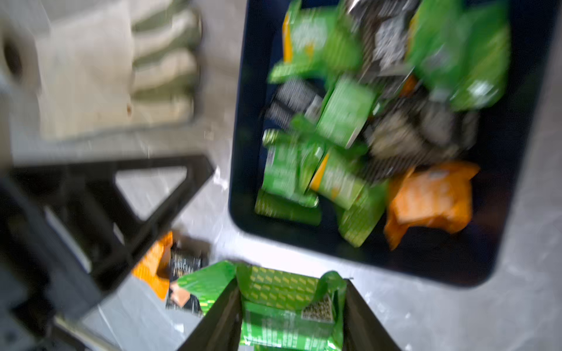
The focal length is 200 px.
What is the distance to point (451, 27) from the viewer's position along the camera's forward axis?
0.128m

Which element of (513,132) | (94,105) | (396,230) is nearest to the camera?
(513,132)

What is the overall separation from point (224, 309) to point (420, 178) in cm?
15.9

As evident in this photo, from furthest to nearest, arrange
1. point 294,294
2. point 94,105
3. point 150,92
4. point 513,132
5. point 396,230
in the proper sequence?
point 94,105 → point 150,92 → point 396,230 → point 513,132 → point 294,294

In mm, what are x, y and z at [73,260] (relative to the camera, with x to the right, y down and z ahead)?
(-92, 35, 86)

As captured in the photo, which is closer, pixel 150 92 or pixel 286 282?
pixel 286 282

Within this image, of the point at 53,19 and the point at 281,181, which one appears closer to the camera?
the point at 281,181

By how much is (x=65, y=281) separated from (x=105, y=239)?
0.019 metres

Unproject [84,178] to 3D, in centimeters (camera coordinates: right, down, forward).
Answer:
(-9.8, 0.1, 9.7)

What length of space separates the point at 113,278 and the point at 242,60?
14.8 cm

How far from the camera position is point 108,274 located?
0.095 m

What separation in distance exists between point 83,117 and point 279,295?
0.338 metres

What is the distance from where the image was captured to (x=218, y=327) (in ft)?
0.216

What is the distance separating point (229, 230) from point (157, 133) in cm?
14.3

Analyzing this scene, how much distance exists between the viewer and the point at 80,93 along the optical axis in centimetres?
25.6

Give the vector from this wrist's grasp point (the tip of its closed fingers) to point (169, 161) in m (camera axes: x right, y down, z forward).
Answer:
(-0.070, -0.059, 0.024)

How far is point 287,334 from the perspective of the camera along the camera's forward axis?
7.8 centimetres

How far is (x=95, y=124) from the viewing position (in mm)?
256

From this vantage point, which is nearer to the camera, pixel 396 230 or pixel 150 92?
pixel 396 230

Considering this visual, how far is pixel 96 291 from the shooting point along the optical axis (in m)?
0.090

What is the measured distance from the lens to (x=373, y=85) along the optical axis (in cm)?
15.0

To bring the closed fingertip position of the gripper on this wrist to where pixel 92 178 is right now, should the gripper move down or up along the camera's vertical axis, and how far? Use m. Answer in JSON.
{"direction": "up", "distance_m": 0.049}

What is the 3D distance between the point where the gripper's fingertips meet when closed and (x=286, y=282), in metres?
0.012

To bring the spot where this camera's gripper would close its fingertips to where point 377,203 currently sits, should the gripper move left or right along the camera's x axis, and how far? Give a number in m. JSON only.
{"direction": "right", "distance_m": 0.082}

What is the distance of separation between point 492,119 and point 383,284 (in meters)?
0.155

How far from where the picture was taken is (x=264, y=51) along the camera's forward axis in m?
0.180

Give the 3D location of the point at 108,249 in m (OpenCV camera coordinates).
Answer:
(-0.088, 0.034, 0.098)
